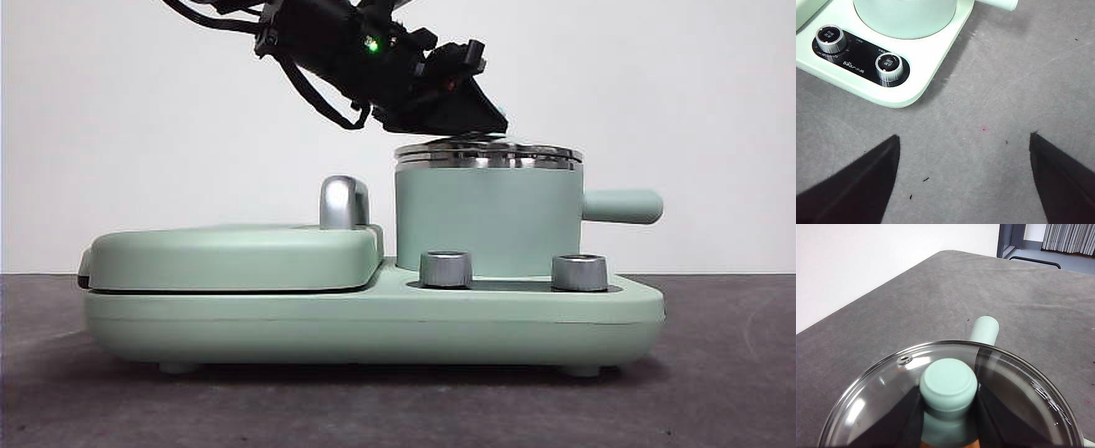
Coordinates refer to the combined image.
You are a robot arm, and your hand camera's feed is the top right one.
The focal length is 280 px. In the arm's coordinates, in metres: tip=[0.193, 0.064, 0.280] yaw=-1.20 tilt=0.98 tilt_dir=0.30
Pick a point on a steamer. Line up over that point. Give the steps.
Steamer: at (903, 9)
Going straight down, the gripper lands at: (941, 223)
Error right in the image ~ -0.063 m
Error up in the image ~ 0.218 m
Image right, in the arm's axes = (cos(yaw), sin(yaw)) = (cos(-1.20), sin(-1.20)) = (0.362, -0.932)
Image up, in the arm's axes = (-sin(yaw), cos(yaw)) = (0.932, 0.362)
Move = error right * image right + error up * image up = -0.063 * (0.362, -0.932) + 0.218 * (0.932, 0.362) = (0.180, 0.138) m
Target = tip + move = (0.193, 0.064) + (0.180, 0.138) = (0.373, 0.202) m
Distance to move = sqrt(0.180**2 + 0.138**2) = 0.227 m
Lined up to begin with (within 0.02 m)? 0.227 >= 0.02, so no
